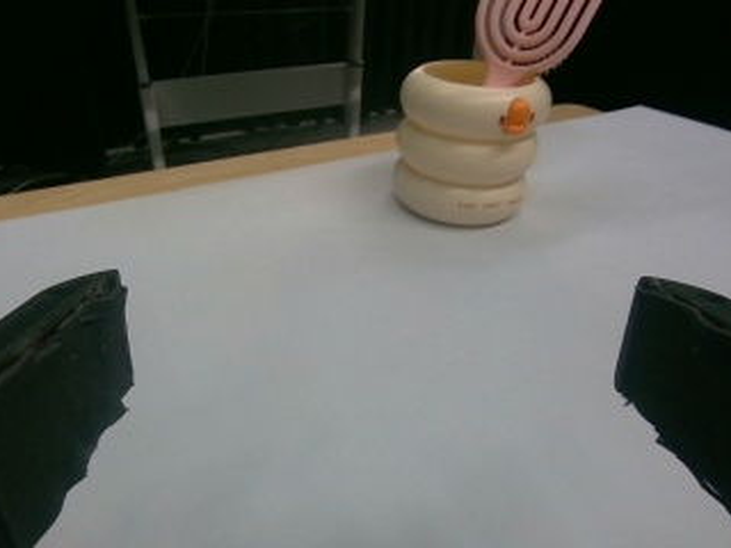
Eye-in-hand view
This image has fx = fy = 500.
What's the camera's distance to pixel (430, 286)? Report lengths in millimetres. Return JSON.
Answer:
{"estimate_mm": 305}
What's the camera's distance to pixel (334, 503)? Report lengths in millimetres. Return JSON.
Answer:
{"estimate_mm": 185}
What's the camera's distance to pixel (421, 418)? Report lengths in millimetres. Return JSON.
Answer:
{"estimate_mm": 222}
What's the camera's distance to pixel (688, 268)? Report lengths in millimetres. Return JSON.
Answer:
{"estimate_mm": 345}
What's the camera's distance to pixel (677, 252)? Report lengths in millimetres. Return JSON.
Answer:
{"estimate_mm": 361}
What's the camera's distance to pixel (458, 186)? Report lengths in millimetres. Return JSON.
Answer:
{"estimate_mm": 348}
